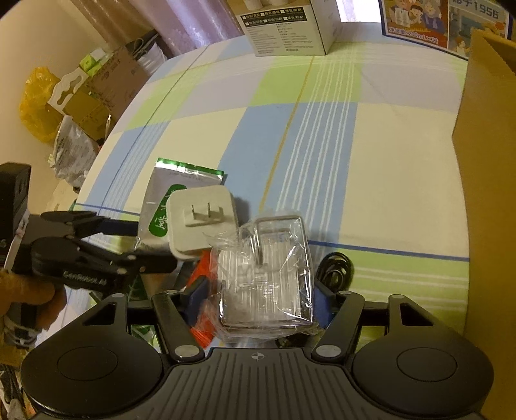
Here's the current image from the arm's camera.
<question>how far away is the white plug adapter from the camera in this shot
Tell me briefly.</question>
<answer>It's about 7.9 inches away.</answer>
<question>Please report the distance between the lens and the brown cardboard box at (121, 78). Tell me briefly.</question>
<answer>The depth is 35.3 inches.</answer>
<question>Please check if the white plug adapter's width goes beyond 3 inches.</question>
<answer>nope</answer>
